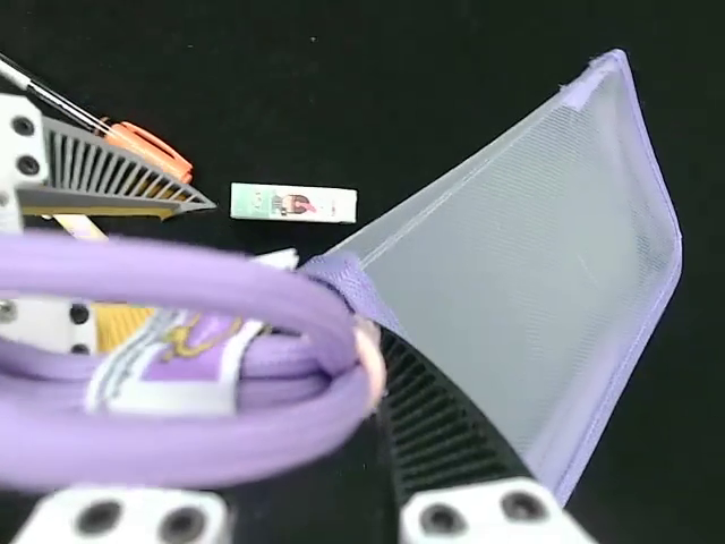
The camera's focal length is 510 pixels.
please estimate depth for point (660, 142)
298 millimetres.

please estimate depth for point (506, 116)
284 millimetres.

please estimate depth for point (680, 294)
297 millimetres.

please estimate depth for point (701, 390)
303 millimetres.

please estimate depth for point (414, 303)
193 millimetres.

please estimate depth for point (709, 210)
307 millimetres.

